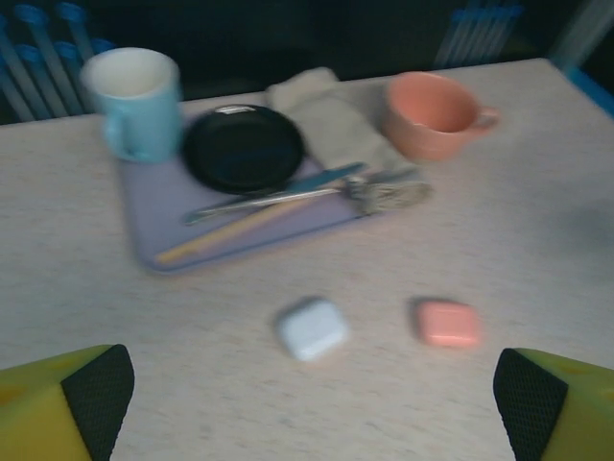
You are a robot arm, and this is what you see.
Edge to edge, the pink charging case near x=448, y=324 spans 4.4 cm.
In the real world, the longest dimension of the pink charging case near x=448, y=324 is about 6.1 cm.
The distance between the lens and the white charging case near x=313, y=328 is 33.3 cm.
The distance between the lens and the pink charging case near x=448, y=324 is 35.0 cm.
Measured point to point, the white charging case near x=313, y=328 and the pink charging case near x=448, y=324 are 12.9 cm apart.
